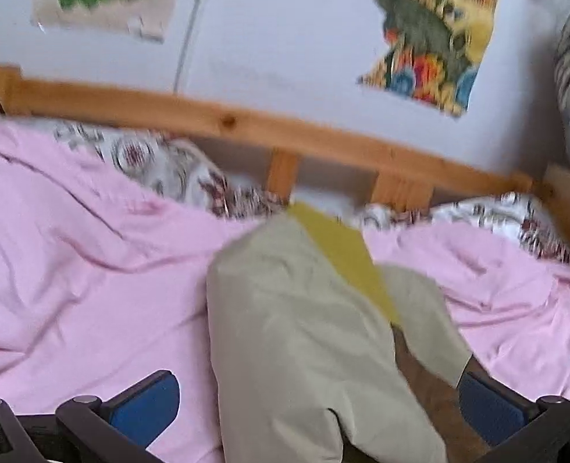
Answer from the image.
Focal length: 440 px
distance from camera to point (537,349)	503 mm
nearer of point (199,458) and point (439,337)	point (199,458)
the pink sheet at (22,288) depth	335 mm
the folded garment at (309,362) camera depth	300 mm
